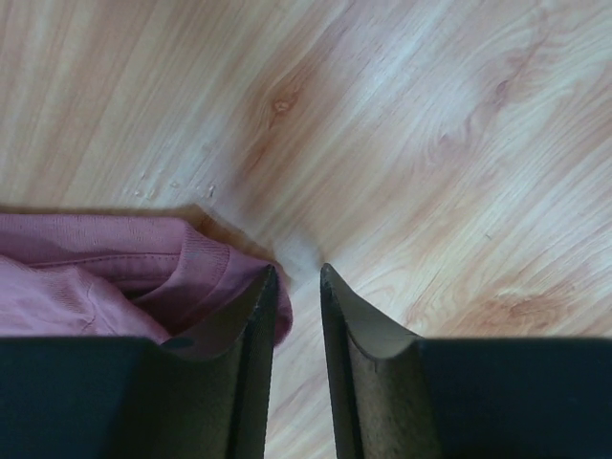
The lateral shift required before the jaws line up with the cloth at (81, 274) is 8.0 cm left.
